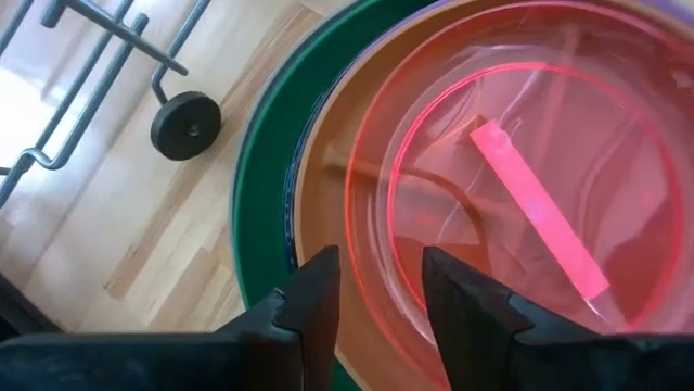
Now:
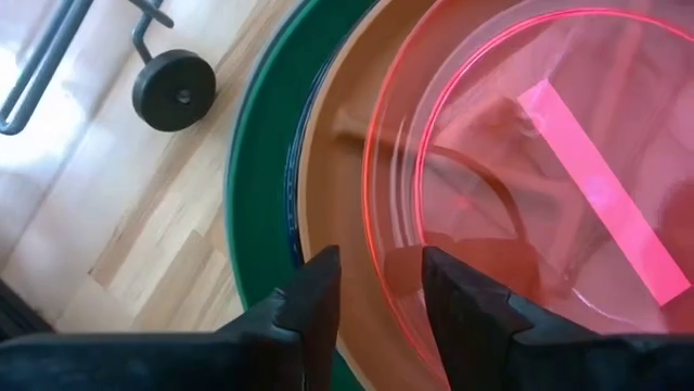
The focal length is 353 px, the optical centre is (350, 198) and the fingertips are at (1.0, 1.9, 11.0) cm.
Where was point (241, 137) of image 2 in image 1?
[244, 167]
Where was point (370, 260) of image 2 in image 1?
[352, 269]
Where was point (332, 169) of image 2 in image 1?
[321, 194]
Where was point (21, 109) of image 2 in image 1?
[64, 148]
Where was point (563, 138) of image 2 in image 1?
[507, 166]
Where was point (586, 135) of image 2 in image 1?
[526, 164]
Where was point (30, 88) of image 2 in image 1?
[73, 131]
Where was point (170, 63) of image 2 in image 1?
[183, 104]
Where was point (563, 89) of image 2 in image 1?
[507, 128]
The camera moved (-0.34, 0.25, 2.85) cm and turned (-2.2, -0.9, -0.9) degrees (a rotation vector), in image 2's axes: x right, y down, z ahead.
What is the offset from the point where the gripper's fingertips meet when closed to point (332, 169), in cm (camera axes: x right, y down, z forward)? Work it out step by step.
In image 1: (321, 194)
Lens distortion: small, but the parallax is too slight for a reliable depth
Depth ≈ 12.7 cm
Right of the camera = (x - centre x) · depth / focal length = (332 - 350) · 12.7 / 353 = -0.6 cm
Down from the camera = (y - centre y) · depth / focal length = (169 - 198) · 12.7 / 353 = -1.0 cm
Offset = (right, down, depth) - fingertips = (-0.6, -1.0, 12.7) - (1.0, 1.9, 11.0) = (-1.6, -2.9, 1.7) cm
If I closed now, would that point be between the fingertips? no
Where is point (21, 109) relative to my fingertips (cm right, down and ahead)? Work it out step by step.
In image 1: (64, 148)
Lens distortion: small
With the camera's turn undone = (64, 148) rotated by (2.2, 0.9, 0.9) degrees = (72, 130)
Parallax in x = 72 - 21 = 51 px
Pixels from centre = 72 - 350 = -278 px
Depth = (focal length · move right - pixels from centre · move ahead) / parallax = (353 · (-0.34) - (-278) · 2.85) / 51 = (-120.02 - (-792.3)) / 51 = 672.28 / 51 = 13.2 cm
Right of the camera ≈ -12.5 cm
Down from the camera ≈ -3.4 cm
Offset = (right, down, depth) - fingertips = (-12.5, -3.4, 13.2) - (1.0, 1.9, 11.0) = (-13.5, -5.3, 2.2) cm
If I closed now, would that point be between the fingertips? no
